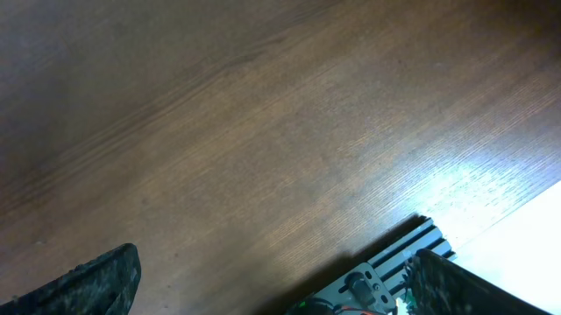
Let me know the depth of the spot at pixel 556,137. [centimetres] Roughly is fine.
approx. 39 centimetres
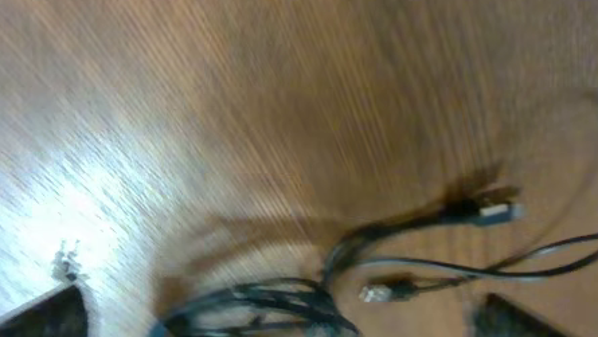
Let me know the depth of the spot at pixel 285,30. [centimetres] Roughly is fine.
approx. 15 centimetres
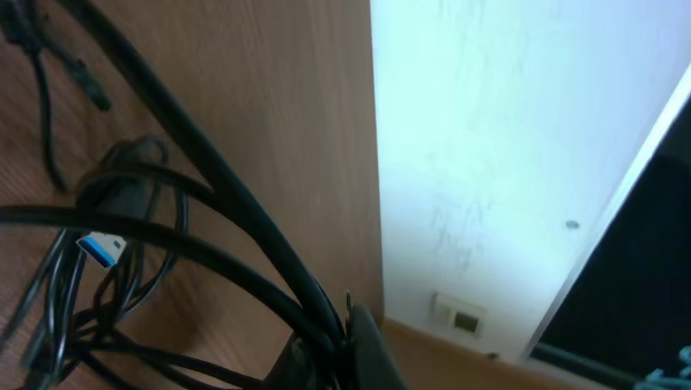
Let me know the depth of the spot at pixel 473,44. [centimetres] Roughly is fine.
approx. 47 centimetres
